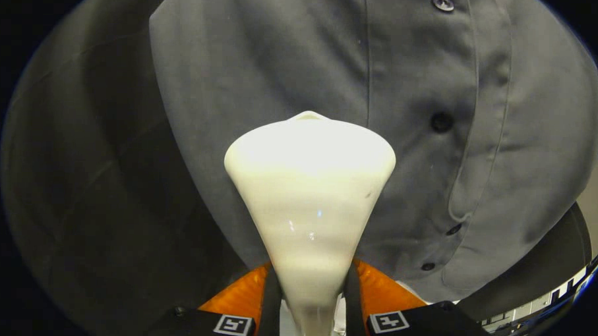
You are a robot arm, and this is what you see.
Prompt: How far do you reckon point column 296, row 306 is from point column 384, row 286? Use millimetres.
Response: about 55 mm

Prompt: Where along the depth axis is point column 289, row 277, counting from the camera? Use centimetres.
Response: about 10.9 cm

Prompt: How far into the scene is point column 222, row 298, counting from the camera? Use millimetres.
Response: about 82 mm

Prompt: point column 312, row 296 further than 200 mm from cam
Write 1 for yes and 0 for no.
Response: 0

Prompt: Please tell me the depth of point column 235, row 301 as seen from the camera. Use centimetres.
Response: about 8.1 cm

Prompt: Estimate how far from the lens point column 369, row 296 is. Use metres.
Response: about 0.083 m

